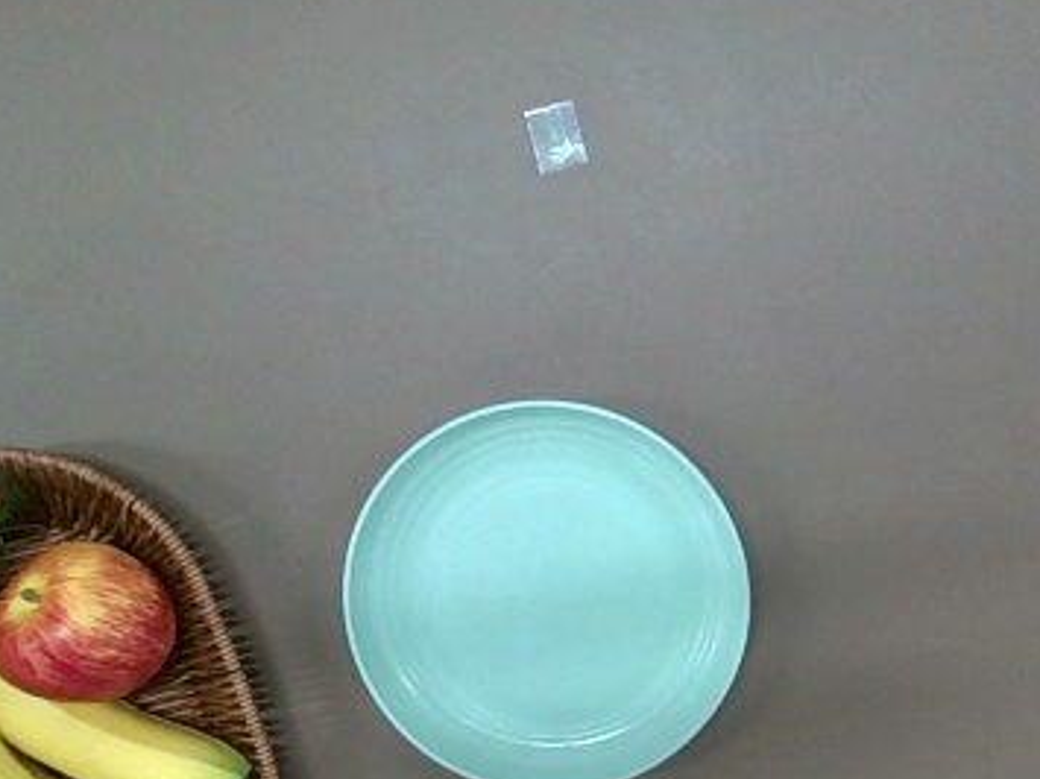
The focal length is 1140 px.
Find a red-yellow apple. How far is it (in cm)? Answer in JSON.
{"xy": [80, 631], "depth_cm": 50.2}
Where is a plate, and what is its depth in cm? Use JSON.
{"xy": [543, 563], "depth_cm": 57.2}
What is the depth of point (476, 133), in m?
0.538
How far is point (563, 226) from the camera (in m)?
0.547
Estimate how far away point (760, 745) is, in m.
0.595
